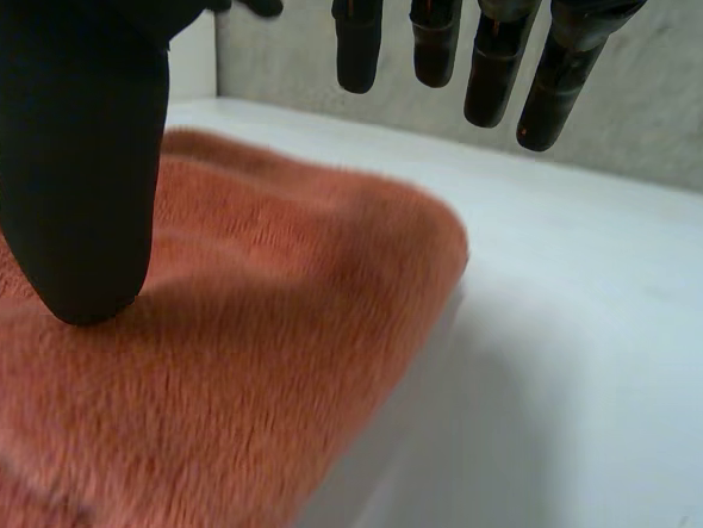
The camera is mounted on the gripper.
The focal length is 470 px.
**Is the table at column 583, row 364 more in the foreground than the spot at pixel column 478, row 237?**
Yes.

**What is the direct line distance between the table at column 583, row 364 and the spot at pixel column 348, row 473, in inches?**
5.1 inches.

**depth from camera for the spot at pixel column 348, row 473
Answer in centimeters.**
16.0 centimeters.

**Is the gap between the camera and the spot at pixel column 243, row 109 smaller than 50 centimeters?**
No.

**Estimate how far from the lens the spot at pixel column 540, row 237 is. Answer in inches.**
14.9 inches.

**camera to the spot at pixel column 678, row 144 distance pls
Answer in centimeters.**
54.4 centimeters.

